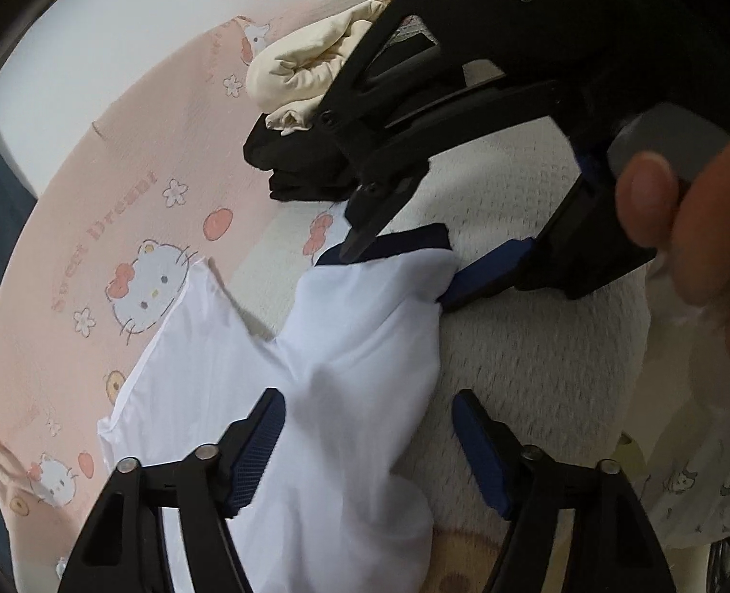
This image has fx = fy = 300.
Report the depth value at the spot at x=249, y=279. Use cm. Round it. 30 centimetres
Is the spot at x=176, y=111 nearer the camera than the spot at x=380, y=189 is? no
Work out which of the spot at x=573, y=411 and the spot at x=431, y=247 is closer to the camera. the spot at x=573, y=411
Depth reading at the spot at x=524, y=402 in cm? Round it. 10 centimetres
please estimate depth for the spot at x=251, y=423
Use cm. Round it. 9 centimetres
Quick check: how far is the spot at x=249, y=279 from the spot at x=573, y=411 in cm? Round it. 30 centimetres
